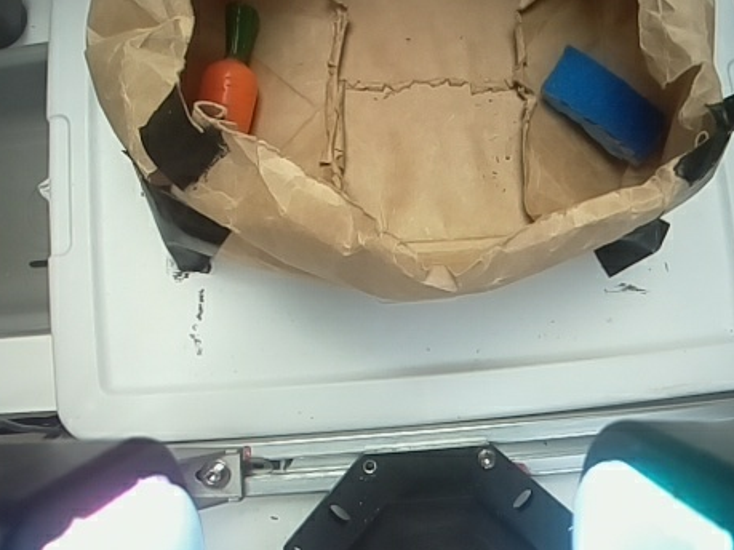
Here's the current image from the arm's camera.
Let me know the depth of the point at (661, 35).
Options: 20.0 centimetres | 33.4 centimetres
20.0 centimetres
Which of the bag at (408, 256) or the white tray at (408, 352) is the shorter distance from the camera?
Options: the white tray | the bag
the bag
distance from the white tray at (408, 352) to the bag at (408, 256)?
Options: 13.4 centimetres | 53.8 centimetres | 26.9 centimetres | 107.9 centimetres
13.4 centimetres
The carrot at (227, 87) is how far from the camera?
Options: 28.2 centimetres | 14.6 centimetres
28.2 centimetres
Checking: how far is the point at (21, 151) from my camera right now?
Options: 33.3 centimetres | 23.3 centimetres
33.3 centimetres
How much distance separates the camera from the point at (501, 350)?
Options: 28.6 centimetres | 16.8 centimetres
28.6 centimetres
